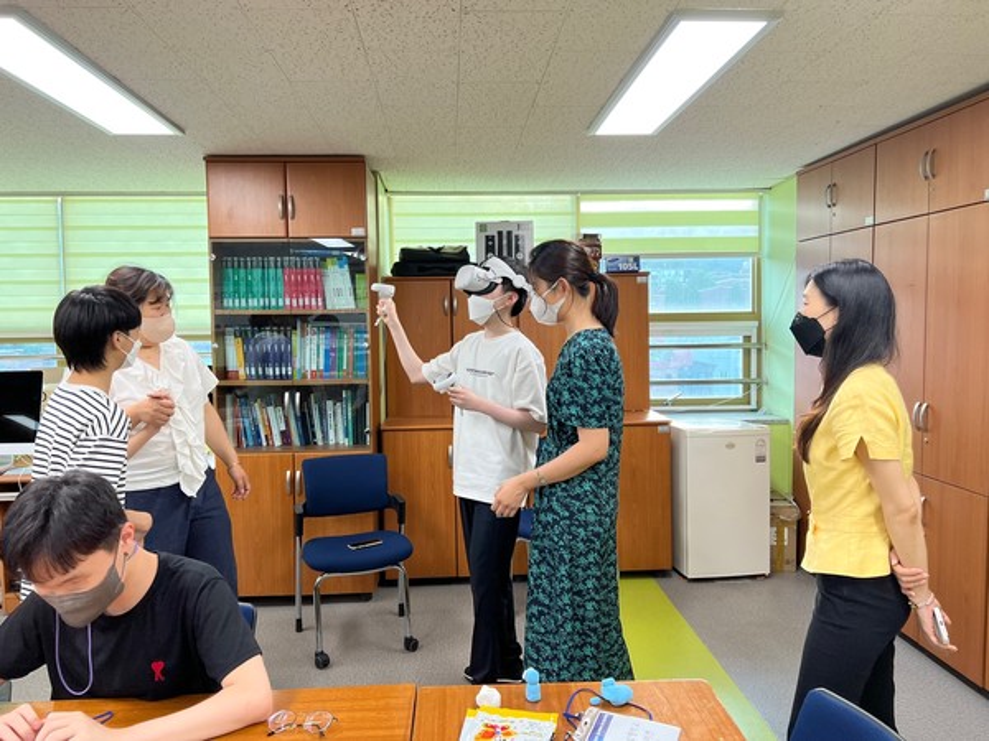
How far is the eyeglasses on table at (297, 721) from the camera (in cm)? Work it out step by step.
Edges: (266, 721), (335, 722)
Real size: about 12.8 cm
Size in the image = sqrt((335 - 266)^2 + (722 - 721)^2) = 69 px
Focal length: about 650 px
Distance = focal length * real size / size in the image = 650 * 12.8 / 69 = 120.6 cm
